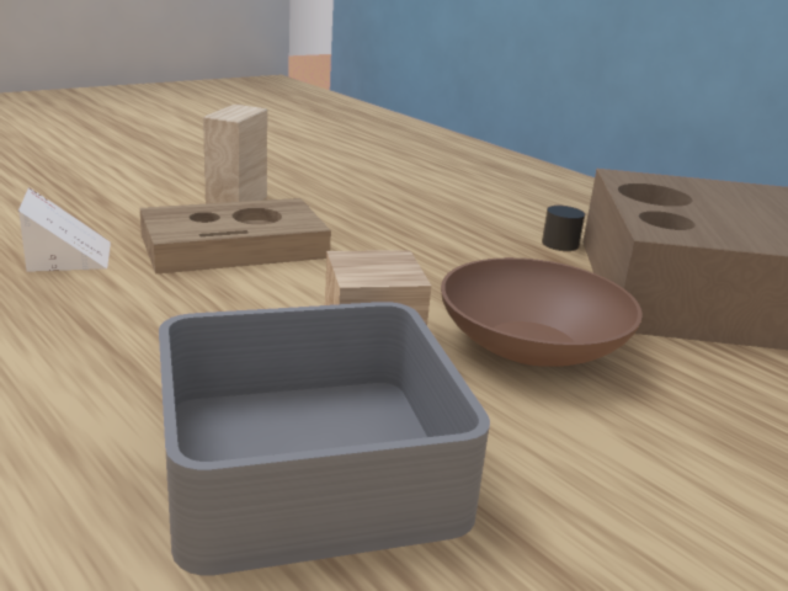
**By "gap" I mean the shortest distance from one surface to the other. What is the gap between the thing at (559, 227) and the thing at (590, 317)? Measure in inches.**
around 4.3 inches

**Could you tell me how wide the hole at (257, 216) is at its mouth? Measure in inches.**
around 1.4 inches

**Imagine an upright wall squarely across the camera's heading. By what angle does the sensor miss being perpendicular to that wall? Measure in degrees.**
around 65°

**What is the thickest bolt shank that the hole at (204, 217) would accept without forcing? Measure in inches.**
around 0.8 inches

